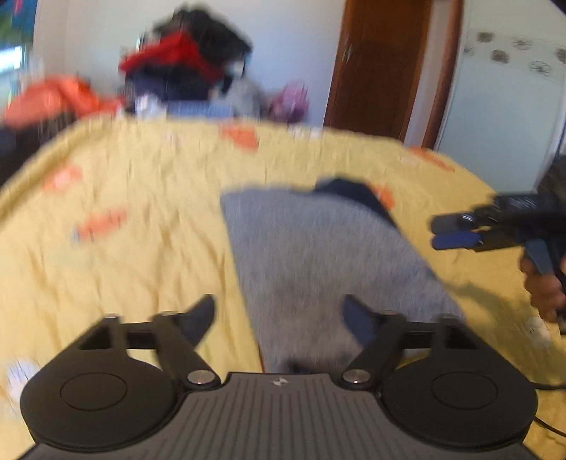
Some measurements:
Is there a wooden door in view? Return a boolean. True
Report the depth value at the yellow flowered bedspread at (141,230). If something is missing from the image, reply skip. The z-distance from the camera to the yellow flowered bedspread at (141,230) is 12 inches.
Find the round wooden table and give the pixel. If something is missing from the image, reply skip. skip
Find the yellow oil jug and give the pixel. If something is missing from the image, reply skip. skip
